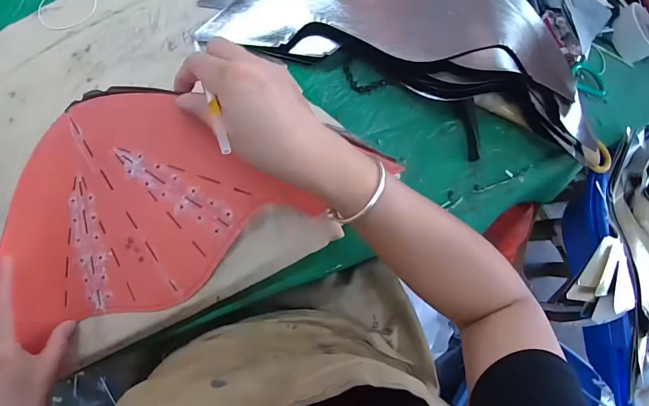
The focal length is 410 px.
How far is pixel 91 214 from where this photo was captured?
29.8 cm

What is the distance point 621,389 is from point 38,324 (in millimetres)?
793

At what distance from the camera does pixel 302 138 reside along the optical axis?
249 millimetres

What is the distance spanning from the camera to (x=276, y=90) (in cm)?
25.0

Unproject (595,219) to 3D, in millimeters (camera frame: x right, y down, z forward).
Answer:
(415, 16, 528)

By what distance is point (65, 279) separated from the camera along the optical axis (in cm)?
29.4

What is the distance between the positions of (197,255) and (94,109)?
0.486ft

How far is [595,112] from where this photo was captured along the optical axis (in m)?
0.503

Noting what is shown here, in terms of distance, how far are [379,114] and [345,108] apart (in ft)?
0.120

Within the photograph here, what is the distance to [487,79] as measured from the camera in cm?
40.9

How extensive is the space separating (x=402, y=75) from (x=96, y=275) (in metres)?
0.343

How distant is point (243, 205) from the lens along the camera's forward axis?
1.098 ft

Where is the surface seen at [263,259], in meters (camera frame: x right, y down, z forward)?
(-0.052, 0.048, 0.348)

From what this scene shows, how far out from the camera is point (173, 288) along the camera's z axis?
1.068 ft

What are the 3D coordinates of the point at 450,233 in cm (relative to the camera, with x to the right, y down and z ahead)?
(9.0, 2.1, 28.4)

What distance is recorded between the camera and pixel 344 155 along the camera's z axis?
25.9cm
